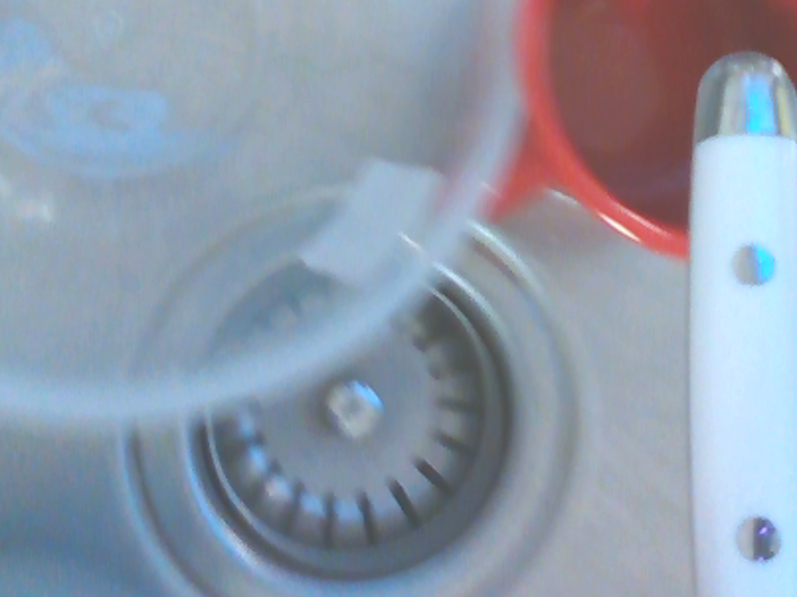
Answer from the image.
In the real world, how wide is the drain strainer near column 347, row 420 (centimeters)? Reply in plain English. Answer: A gripper closing on the drain strainer near column 347, row 420 needs an opening of about 5.2 centimeters.
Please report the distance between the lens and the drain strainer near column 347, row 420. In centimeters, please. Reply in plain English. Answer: The drain strainer near column 347, row 420 appears at a camera distance of 31.9 centimeters.
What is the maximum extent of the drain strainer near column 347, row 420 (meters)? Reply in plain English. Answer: Lengthwise, the drain strainer near column 347, row 420 comes in at around 0.077 meters.
